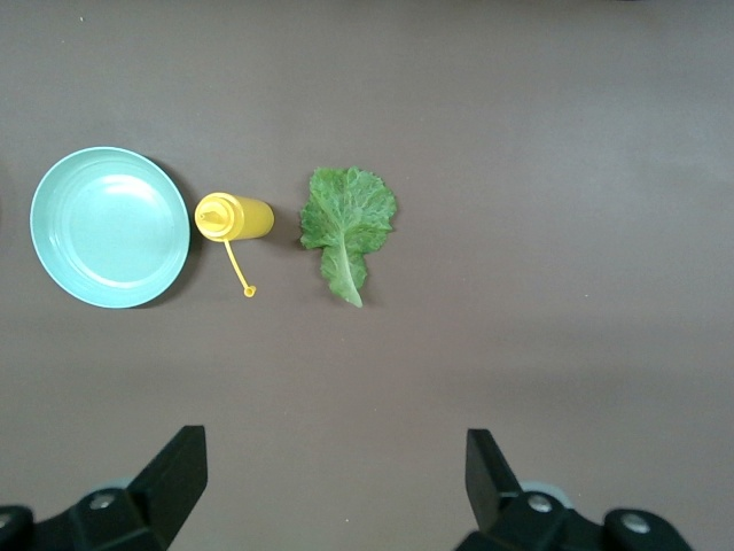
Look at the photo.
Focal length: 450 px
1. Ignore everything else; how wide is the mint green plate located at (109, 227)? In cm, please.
19.8
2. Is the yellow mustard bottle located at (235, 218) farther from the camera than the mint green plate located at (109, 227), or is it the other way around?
mint green plate
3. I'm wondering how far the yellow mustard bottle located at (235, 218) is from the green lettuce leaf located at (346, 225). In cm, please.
15.7
